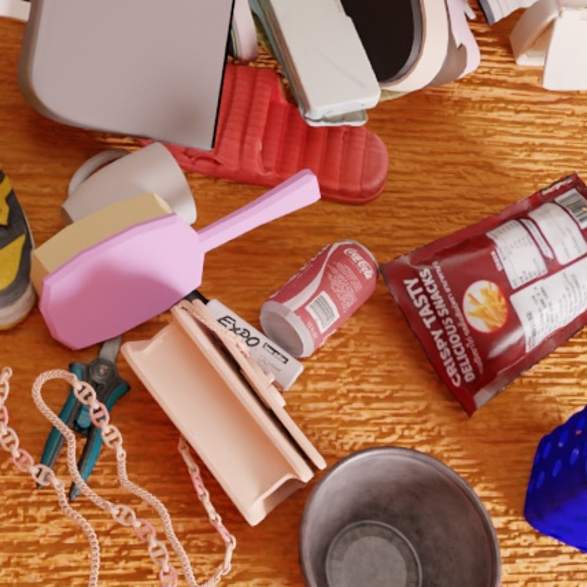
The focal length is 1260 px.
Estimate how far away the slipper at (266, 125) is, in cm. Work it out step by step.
Edges: (168, 147), (383, 190)
Actual size parallel to the image plane ≈ 18.5 cm
Size in the image = sqrt((383 - 168)^2 + (190 - 147)^2) = 219 px
Depth = focal length * actual size / size in the image = 1260 * 18.5 / 219 = 106.4 cm
